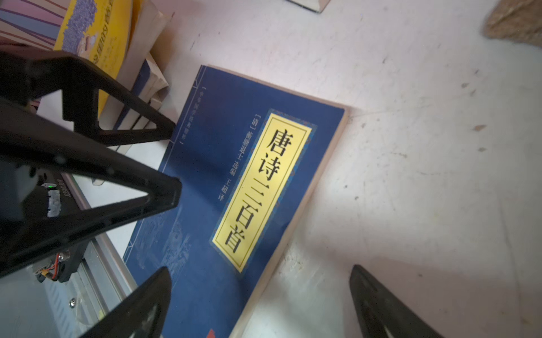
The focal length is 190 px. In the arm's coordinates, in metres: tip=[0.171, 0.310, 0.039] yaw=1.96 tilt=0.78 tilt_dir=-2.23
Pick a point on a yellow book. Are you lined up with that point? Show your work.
Yellow book: at (94, 28)
Going straight down, the gripper lands at: (283, 262)
Gap right in the image ≈ -0.201 m
Gap up in the image ≈ 0.212 m
Image right, in the arm's axes = (cos(yaw), sin(yaw)) = (cos(1.96), sin(1.96)) = (-0.379, 0.925)
Image up, in the arm's axes = (-sin(yaw), cos(yaw)) = (-0.925, -0.379)
Move = gap right · image right + gap up · image up = -0.201 · (-0.379, 0.925) + 0.212 · (-0.925, -0.379) = (-0.120, -0.266) m
Target = tip + move = (0.171, 0.310) + (-0.120, -0.266) = (0.051, 0.044) m
Distance to move = √((-0.120)² + (-0.266)²) = 0.292 m
Lined up (within 0.02 m)? 0.292 ≥ 0.02, so no
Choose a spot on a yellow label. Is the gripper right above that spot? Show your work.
Yellow label: at (284, 135)
Going straight down, the gripper lands at: (283, 262)
Gap right in the image ≈ 0.004 m
Gap up in the image ≈ 0.076 m
Image right, in the arm's axes = (cos(yaw), sin(yaw)) = (cos(1.96), sin(1.96)) = (-0.379, 0.925)
Image up, in the arm's axes = (-sin(yaw), cos(yaw)) = (-0.925, -0.379)
Move = gap right · image right + gap up · image up = 0.004 · (-0.379, 0.925) + 0.076 · (-0.925, -0.379) = (-0.072, -0.025) m
Target = tip + move = (0.171, 0.310) + (-0.072, -0.025) = (0.099, 0.285) m
Distance to move = √((-0.072)² + (-0.025)²) = 0.076 m
Lined up (within 0.02 m)? 0.076 ≥ 0.02, so no
